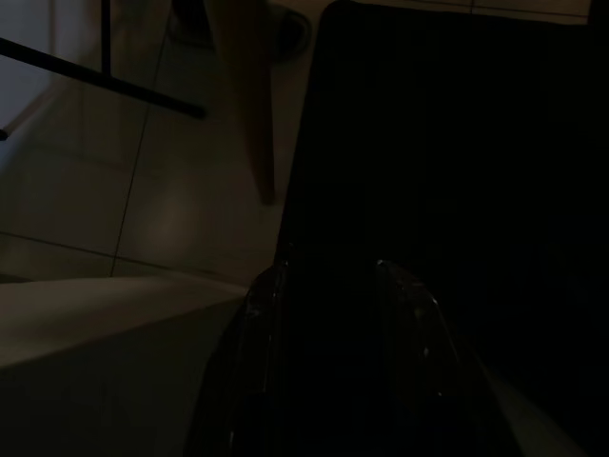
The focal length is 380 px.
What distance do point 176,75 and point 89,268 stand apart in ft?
1.439

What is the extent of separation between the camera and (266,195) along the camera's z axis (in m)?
0.684

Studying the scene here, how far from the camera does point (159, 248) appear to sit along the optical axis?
764 mm

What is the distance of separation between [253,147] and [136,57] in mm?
511

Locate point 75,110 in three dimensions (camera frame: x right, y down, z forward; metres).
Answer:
(-0.498, -0.253, 0.821)

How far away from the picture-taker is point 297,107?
754mm

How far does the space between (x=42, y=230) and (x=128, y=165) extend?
0.781ft

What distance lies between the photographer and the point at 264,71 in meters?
0.368

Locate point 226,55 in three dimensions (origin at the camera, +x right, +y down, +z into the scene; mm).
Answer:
(-70, -155, 342)

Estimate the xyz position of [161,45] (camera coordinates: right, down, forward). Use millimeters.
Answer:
(-304, -386, 803)

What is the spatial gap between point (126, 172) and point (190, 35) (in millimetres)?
314

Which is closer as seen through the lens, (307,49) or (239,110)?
(239,110)

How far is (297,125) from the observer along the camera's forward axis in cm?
74.9

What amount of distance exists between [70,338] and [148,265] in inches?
22.03

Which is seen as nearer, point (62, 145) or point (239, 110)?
point (239, 110)

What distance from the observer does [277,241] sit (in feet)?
2.394

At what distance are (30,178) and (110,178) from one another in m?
0.193

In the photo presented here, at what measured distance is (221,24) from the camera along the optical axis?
30.5 centimetres

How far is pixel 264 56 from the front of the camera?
0.354 m

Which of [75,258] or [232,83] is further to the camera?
[75,258]

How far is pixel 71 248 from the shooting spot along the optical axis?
0.793 m
